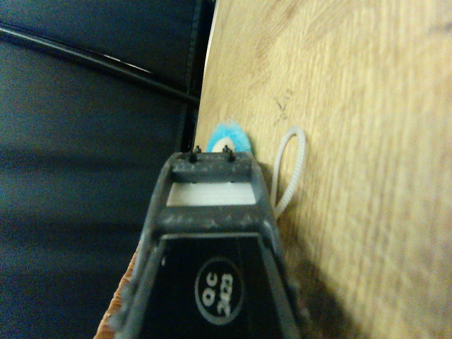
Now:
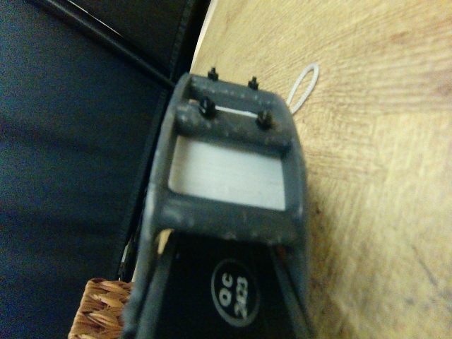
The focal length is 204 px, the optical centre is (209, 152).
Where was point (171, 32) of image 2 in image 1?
[183, 54]
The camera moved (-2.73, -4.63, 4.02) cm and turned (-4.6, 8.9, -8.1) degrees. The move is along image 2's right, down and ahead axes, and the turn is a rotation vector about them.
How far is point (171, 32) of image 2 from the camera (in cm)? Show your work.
Match in image 1: (183, 54)
Lens distortion: small
Without the rotation = (183, 54) rotated by (4.6, -8.9, 8.1) degrees = (165, 25)
Disparity in y = 25 - 32 = -7 px, too small to triangulate
Depth by eye ≈ 59.1 cm
